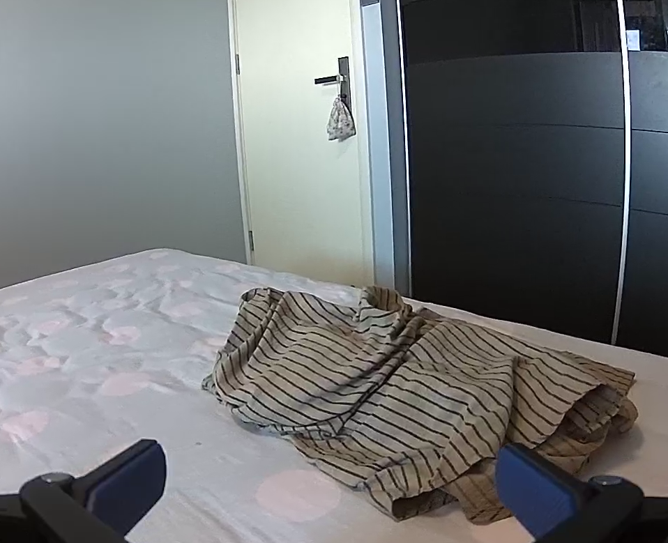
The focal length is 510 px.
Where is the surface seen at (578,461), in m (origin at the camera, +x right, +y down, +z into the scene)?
(0.182, 0.136, 0.343)

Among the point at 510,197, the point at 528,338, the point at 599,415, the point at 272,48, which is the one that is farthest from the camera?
the point at 272,48

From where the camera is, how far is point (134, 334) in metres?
0.75

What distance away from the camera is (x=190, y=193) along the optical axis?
6.894 ft

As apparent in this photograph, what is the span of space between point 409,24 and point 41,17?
4.417ft

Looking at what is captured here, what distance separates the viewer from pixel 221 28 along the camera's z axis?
6.930ft

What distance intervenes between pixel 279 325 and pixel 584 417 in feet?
1.04

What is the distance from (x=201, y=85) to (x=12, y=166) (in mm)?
850

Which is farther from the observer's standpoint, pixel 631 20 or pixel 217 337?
pixel 631 20

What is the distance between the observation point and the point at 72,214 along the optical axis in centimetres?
178.3

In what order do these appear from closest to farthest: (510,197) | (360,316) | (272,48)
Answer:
(360,316)
(510,197)
(272,48)

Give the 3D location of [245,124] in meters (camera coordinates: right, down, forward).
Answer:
(-0.369, -0.629, 2.170)

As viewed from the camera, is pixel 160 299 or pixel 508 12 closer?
pixel 160 299

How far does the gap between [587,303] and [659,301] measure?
8.85 inches

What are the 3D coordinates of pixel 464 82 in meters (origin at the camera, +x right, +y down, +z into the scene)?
(0.401, -0.592, 1.534)

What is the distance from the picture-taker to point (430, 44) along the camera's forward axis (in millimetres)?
1590

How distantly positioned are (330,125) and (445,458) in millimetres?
1658

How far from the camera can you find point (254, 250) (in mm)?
2300

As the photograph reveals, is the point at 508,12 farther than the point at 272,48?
No

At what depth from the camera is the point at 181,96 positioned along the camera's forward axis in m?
2.04

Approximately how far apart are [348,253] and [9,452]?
1569mm

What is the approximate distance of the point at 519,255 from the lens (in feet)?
5.01

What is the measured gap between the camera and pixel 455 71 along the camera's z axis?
5.072 feet
